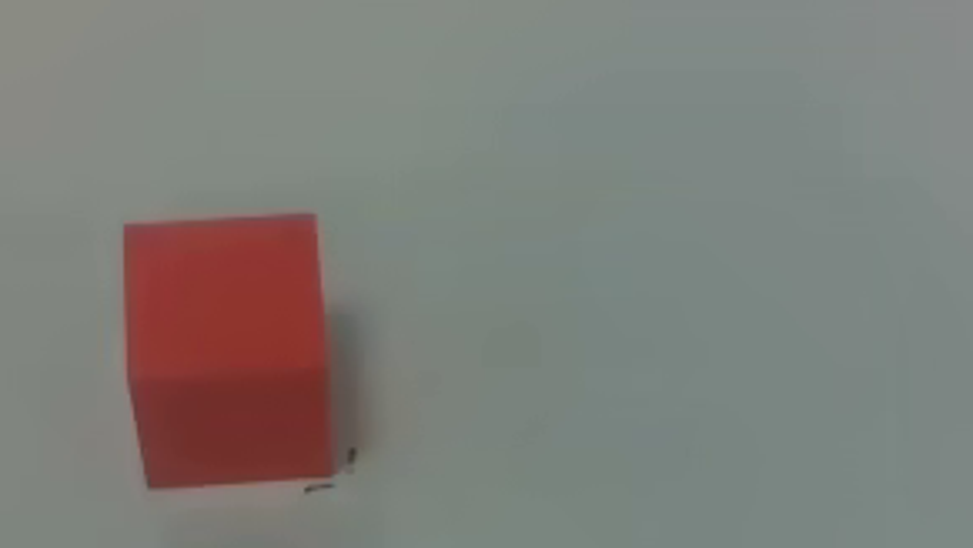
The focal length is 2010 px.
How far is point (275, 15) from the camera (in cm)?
51.4
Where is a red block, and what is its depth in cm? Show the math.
Position in the image: (229, 345)
Opposite edges: (219, 220), (236, 484)
Apparent size = sqrt((236 - 219)^2 + (484 - 220)^2) = 265 px
Real size ≈ 5.5 cm
Depth = focal length * real size / apparent size = 2010 * 5.5 / 265 = 41.7 cm
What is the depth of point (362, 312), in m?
0.460
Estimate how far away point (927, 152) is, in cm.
48.8
